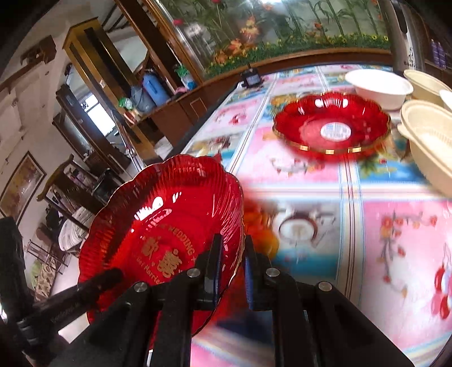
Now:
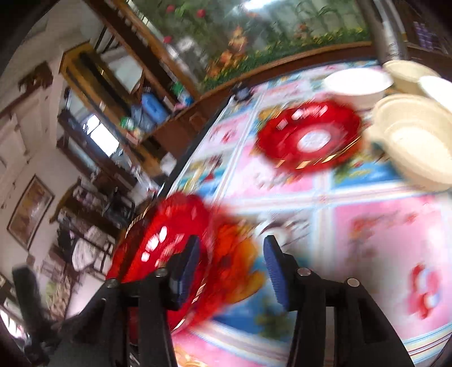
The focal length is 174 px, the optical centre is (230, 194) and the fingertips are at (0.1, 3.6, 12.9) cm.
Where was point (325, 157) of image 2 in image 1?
[350, 149]
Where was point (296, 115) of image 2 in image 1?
[318, 102]
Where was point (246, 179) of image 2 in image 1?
[260, 163]
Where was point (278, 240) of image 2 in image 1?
[303, 233]
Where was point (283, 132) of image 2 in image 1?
[302, 118]
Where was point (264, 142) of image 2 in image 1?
[282, 127]
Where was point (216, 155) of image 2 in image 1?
[224, 136]
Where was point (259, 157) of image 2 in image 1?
[275, 141]
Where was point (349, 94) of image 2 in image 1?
[375, 92]
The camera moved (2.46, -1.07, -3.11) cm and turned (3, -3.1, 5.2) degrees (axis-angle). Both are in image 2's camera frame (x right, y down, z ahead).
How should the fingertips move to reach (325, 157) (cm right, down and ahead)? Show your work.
In image 1: (350, 149)
Lens distortion: too large to triangulate
Estimated depth ≈ 19.2 cm
Right of the camera ≈ 11.9 cm
Down from the camera ≈ -4.6 cm
From the fingertips = (right, down, depth) - fingertips = (11.9, -4.6, 19.2) - (0.1, 3.6, 12.9) = (11.8, -8.2, 6.3) cm
Would the fingertips close on that exact spot? no
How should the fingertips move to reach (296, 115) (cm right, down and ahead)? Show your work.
In image 1: (318, 102)
Lens distortion: too large to triangulate
Estimated depth ≈ 25.5 cm
Right of the camera ≈ 11.0 cm
Down from the camera ≈ -13.2 cm
From the fingertips = (right, down, depth) - fingertips = (11.0, -13.2, 25.5) - (0.1, 3.6, 12.9) = (10.9, -16.8, 12.6) cm
Would the fingertips close on that exact spot? no
